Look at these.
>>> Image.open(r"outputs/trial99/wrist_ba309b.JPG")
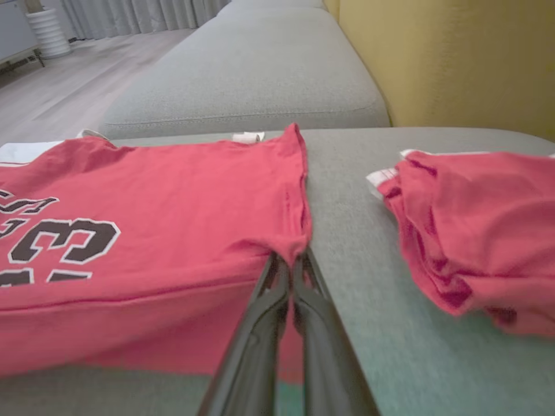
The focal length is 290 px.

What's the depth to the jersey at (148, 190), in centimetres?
Around 25.3 centimeters.
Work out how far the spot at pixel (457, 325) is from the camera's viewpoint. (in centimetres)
Around 14.7 centimeters.
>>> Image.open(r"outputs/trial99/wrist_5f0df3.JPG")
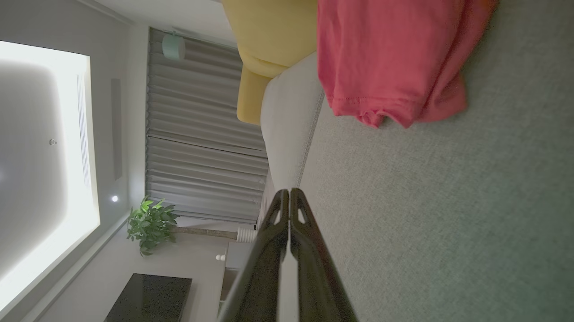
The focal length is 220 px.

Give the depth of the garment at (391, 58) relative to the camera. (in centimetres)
Around 15.2 centimeters.
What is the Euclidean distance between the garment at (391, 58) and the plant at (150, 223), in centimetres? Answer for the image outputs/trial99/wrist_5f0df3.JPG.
Around 364.4 centimeters.
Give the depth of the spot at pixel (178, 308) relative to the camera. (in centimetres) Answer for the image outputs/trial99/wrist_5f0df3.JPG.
Around 236.9 centimeters.
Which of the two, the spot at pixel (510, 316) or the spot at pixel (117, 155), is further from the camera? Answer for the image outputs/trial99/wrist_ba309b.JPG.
The spot at pixel (117, 155).
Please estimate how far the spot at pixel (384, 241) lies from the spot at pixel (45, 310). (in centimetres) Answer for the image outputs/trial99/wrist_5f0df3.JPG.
Around 338.2 centimeters.
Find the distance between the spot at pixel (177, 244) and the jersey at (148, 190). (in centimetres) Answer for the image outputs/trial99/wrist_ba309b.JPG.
Around 8.2 centimeters.
